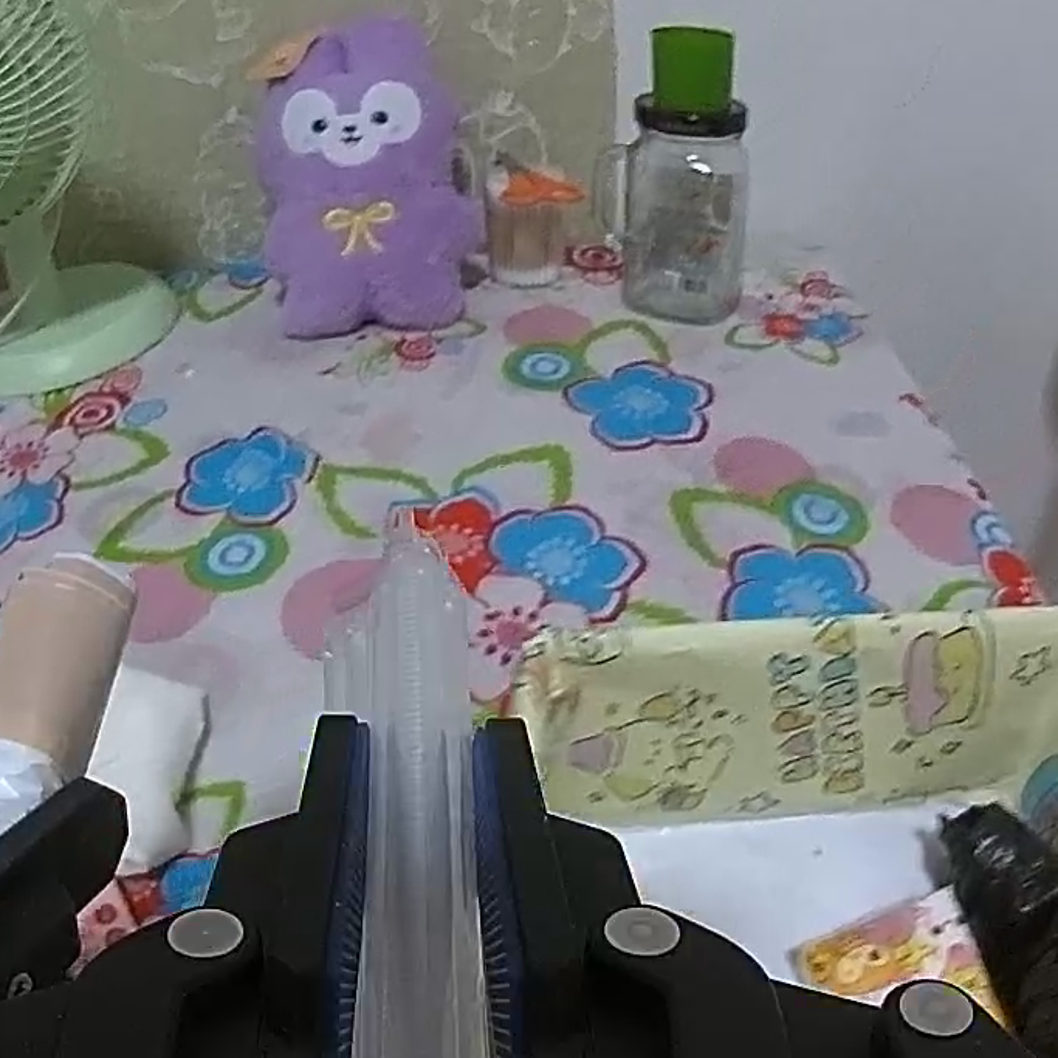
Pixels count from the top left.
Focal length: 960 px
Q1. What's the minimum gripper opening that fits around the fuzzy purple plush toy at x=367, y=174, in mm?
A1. 123 mm

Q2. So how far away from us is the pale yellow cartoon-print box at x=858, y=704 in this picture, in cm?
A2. 25.8 cm

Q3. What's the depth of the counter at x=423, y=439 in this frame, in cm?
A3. 51.3 cm

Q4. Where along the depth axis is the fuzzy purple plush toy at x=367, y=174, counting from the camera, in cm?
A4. 57.4 cm

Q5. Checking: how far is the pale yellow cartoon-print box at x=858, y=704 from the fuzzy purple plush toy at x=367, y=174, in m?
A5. 0.444 m

